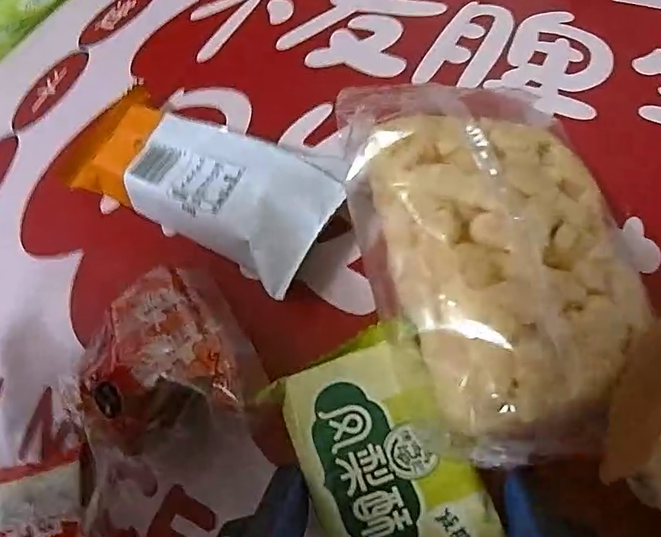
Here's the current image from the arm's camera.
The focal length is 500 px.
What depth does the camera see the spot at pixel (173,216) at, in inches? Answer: 6.3 in
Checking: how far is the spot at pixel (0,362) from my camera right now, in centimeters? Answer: 17.2 cm
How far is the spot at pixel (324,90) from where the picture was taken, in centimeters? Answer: 18.5 cm
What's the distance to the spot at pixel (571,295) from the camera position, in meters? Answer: 0.098 m
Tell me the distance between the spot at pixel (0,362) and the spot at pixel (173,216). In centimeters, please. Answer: 10.3 cm
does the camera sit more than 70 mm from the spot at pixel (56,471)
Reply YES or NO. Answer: YES
